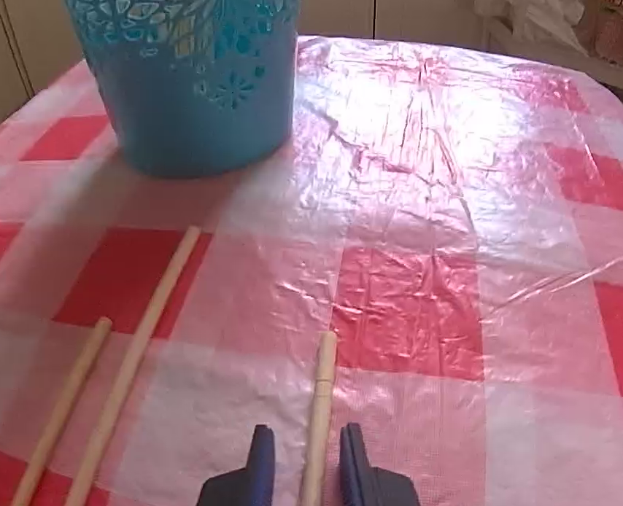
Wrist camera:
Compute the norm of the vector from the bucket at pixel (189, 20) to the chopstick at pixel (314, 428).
around 6.1 in

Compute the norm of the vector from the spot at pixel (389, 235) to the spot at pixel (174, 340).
around 3.7 in

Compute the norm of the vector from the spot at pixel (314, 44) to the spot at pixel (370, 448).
around 12.7 in

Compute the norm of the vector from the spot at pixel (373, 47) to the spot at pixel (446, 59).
around 2.3 in

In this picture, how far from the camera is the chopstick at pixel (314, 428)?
around 4.9 in

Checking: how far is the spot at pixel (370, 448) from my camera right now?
around 4.7 in

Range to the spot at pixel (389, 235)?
around 7.2 in

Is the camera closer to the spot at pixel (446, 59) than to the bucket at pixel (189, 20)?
nope

